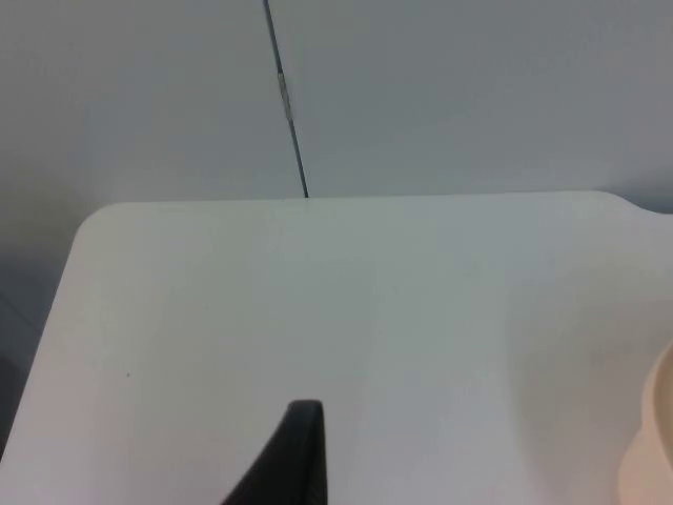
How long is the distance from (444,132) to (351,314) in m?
0.17

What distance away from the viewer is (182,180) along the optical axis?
58.4 cm

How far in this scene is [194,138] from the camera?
53.9cm

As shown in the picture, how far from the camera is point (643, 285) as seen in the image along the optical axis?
0.52 meters

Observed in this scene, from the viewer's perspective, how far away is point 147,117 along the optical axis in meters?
0.52

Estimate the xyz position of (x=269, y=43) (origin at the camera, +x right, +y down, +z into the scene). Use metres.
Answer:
(-0.050, -0.155, 0.456)

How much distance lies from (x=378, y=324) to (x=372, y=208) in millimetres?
123

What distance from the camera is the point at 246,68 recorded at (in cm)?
47.6

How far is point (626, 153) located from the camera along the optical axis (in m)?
0.54

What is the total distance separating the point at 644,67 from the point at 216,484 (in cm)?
42.3

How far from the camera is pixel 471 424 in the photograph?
464 mm

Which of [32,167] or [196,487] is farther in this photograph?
[32,167]

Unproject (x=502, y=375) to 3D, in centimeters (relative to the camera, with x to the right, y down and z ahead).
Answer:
(12.1, 8.3, 48.4)

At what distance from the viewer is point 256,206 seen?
60.2 centimetres

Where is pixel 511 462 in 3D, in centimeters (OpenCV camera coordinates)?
(11.7, 13.6, 44.6)

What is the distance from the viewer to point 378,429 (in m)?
0.47

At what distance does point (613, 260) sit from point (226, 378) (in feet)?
1.08

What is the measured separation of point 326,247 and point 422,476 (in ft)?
0.70

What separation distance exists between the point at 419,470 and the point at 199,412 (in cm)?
16.7
